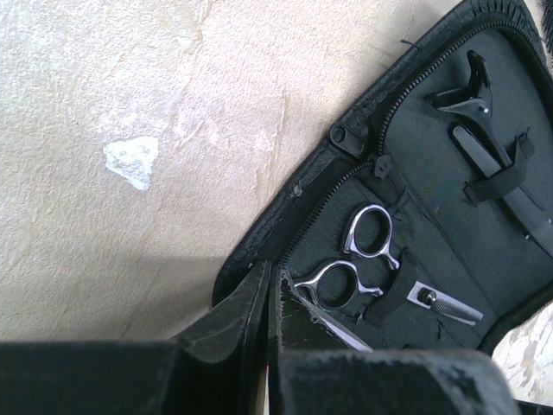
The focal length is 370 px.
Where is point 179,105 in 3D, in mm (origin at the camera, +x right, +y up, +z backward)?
(-32, 34, -125)

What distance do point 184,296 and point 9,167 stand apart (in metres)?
0.069

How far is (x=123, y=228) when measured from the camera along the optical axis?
0.123 m

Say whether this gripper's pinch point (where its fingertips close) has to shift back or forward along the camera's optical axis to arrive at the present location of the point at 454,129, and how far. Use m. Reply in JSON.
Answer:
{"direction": "forward", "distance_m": 0.041}

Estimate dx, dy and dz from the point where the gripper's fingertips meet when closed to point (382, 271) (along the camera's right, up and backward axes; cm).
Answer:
(5.6, -0.7, -3.8)

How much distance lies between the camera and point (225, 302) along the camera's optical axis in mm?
100

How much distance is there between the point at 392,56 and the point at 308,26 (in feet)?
0.160

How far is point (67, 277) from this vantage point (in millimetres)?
117

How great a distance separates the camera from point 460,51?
0.592ft

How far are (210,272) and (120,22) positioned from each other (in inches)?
3.47

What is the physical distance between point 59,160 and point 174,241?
4.4 cm

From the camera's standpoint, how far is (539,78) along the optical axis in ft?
0.676

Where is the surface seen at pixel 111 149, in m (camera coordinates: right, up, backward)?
(-0.051, 0.018, -0.117)

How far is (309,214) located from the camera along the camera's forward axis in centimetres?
15.6

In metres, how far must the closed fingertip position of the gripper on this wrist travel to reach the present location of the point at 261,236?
0.015

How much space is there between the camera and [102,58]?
11.1 centimetres

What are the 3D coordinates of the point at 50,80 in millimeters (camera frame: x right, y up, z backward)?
(-63, 35, -106)

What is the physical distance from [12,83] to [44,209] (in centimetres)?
3.5

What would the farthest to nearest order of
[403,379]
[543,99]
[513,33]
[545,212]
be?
1. [545,212]
2. [543,99]
3. [513,33]
4. [403,379]

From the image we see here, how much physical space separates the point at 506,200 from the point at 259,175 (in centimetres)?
16.4

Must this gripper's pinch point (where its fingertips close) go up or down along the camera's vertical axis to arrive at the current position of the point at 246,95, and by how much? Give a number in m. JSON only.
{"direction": "up", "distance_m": 0.066}

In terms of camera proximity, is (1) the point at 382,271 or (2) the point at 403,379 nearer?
(2) the point at 403,379

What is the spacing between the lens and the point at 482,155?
19.8cm

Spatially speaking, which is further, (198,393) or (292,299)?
(292,299)

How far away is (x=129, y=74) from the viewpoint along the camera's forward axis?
0.379ft

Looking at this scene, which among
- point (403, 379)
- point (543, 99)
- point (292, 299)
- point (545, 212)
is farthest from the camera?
point (545, 212)
